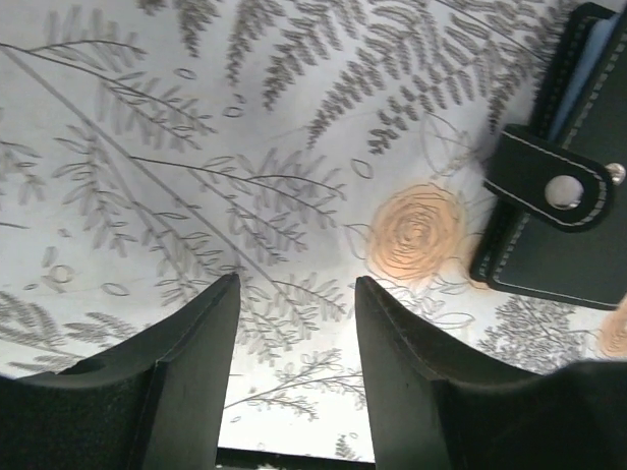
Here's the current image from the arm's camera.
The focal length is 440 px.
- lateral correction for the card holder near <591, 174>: right
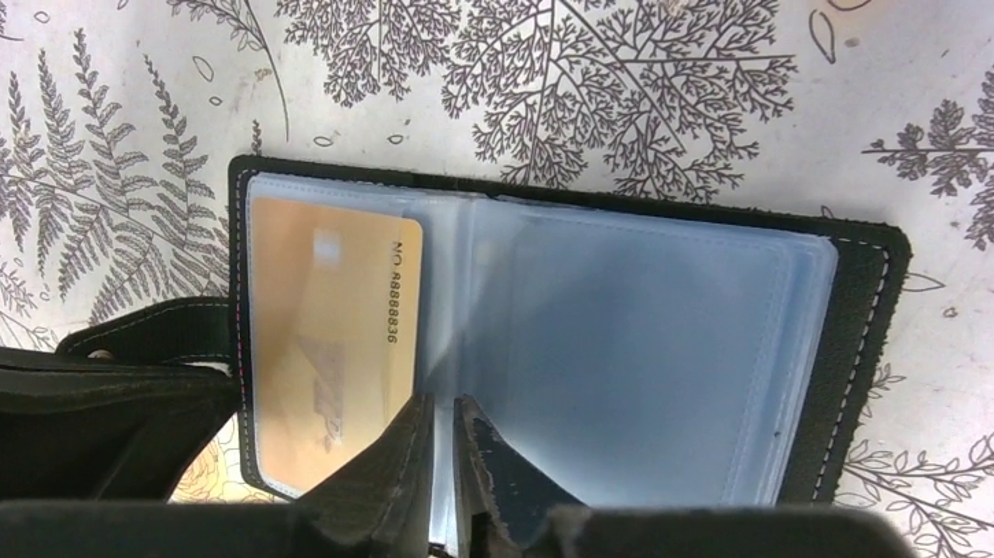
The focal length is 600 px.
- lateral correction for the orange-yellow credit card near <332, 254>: left
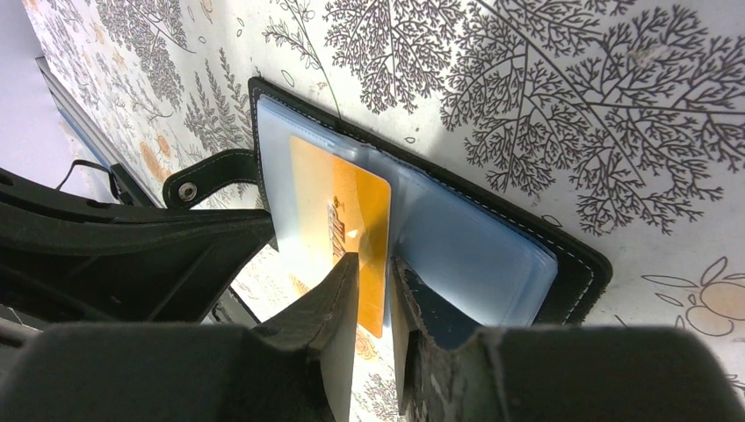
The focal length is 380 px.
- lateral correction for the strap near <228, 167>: left
